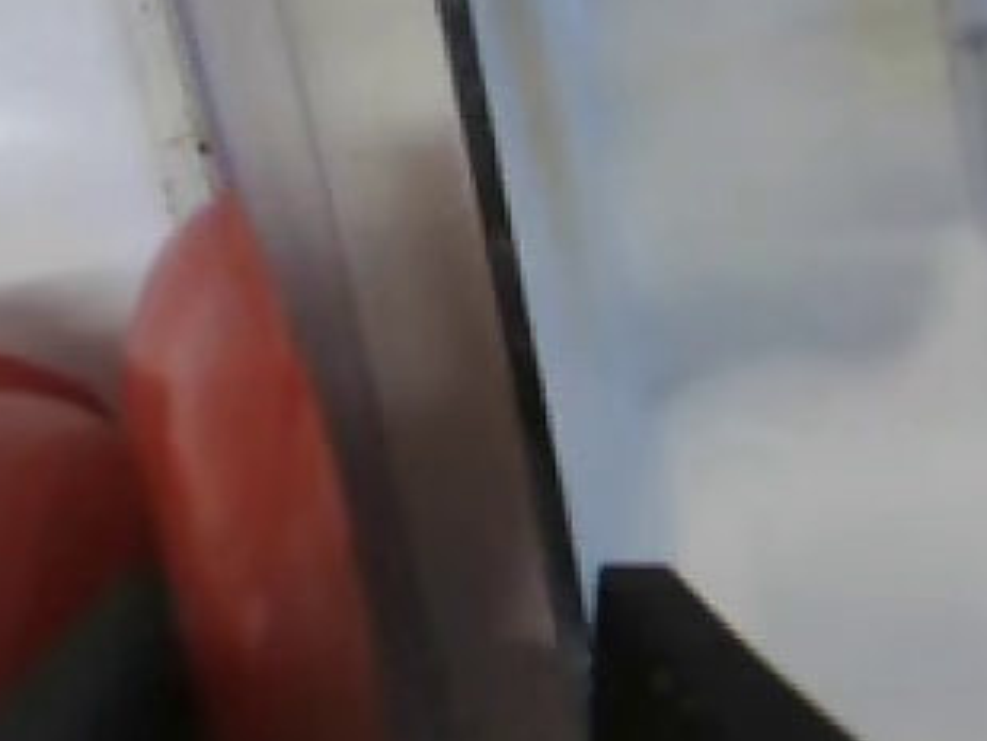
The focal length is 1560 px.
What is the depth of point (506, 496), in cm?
16.4
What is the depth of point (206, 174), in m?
0.16
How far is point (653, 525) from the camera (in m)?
0.16
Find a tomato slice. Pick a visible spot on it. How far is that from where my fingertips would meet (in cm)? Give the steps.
Where the fingertips would meet: pixel (400, 679), depth ≈ 12.1 cm
Tomato slice: pixel (225, 416), depth ≈ 10.9 cm
Ahead = object depth - fingertip depth = 10.9 - 12.1 = -1.2 cm
Right of the fingertips ≈ -1.2 cm
Down from the fingertips ≈ -2.1 cm
Distance = √(ahead² + right² + down²) = √((-1.2)² + (-1.2)² + (-2.1)²) = 2.7 cm
